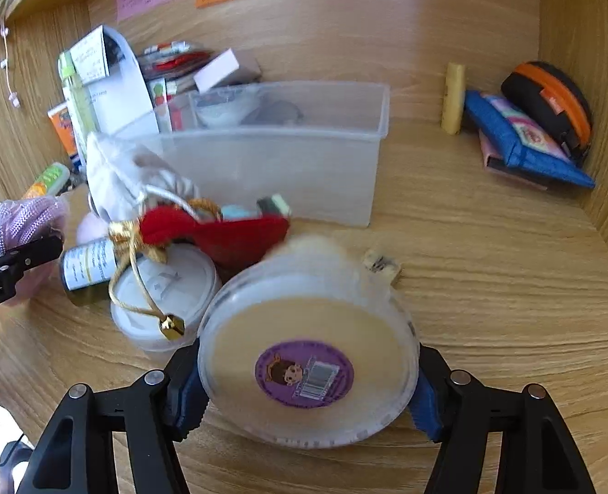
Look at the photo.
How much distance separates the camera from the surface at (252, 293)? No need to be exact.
78 millimeters
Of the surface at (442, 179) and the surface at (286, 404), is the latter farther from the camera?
nope
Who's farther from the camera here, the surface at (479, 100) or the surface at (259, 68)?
the surface at (259, 68)
